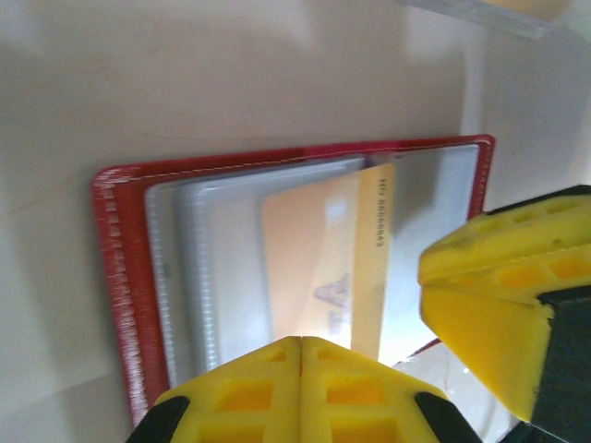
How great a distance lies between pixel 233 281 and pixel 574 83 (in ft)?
0.783

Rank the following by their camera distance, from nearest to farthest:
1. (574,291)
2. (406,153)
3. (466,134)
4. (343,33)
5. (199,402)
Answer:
(199,402)
(574,291)
(343,33)
(406,153)
(466,134)

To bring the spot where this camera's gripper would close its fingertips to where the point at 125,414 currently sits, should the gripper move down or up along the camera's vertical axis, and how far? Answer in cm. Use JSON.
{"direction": "down", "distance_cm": 2.0}

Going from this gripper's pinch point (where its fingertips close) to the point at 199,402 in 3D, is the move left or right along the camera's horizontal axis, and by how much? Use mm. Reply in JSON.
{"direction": "left", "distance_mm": 18}

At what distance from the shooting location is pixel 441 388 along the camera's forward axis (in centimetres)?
22.4

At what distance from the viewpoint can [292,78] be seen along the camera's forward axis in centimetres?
10.4

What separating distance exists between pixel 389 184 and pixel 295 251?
4.4cm

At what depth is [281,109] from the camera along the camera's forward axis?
0.105 meters

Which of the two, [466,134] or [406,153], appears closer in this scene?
[406,153]

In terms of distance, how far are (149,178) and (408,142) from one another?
0.314 feet

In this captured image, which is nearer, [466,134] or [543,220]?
[543,220]

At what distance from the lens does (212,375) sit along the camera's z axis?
0.235 ft

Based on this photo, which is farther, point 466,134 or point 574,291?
point 466,134

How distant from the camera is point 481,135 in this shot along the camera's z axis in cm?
16.9

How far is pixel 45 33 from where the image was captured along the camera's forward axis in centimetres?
7.0

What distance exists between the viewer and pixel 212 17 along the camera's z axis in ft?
0.285

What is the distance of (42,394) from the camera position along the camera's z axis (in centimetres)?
8.8

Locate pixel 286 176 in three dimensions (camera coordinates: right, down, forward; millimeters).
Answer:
(-3, -12, 102)

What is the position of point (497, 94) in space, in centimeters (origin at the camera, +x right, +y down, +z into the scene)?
(9.4, -5.9, 16.9)

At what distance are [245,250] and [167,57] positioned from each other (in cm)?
5.2

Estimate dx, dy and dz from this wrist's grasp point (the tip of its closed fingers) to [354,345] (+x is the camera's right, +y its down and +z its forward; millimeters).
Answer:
(21, 15, 50)

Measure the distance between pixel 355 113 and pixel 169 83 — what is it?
2.41 inches

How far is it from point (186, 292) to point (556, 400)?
9.8 centimetres

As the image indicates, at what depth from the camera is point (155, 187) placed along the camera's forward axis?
3.35 inches

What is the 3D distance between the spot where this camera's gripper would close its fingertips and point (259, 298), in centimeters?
2.3

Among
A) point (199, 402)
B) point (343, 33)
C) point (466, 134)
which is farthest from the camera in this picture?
point (466, 134)

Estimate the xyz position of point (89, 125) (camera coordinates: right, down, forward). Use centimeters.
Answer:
(-4.5, -2.1, 7.8)
